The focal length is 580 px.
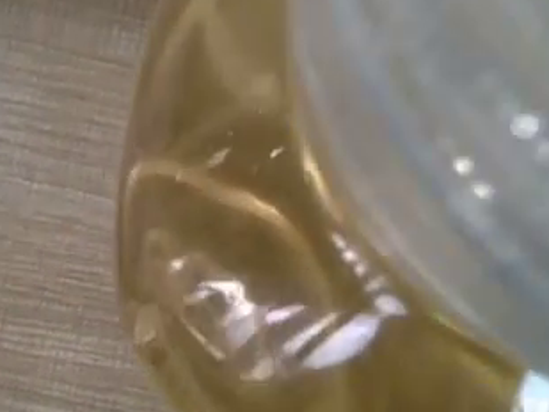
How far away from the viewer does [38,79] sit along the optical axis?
0.178 metres

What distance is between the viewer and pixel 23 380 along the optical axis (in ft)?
0.522

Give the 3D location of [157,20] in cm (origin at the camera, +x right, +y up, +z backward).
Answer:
(-3.8, 6.1, -18.8)

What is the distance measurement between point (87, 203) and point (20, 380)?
0.188 ft

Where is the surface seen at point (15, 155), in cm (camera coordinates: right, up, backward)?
(-8.1, 1.6, -17.1)

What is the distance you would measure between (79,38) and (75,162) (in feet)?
0.138

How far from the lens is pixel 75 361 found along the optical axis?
164mm

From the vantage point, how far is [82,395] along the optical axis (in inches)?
6.39

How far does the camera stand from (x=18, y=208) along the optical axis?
16.8cm

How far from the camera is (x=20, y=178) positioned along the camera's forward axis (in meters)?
0.170

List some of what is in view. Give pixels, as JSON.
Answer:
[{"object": "bottle", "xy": [393, 270]}]

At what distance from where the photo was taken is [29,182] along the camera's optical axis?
0.560ft

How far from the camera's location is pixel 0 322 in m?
0.161

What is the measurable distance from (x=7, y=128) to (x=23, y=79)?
0.057 ft

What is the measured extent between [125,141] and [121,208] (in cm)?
2.2
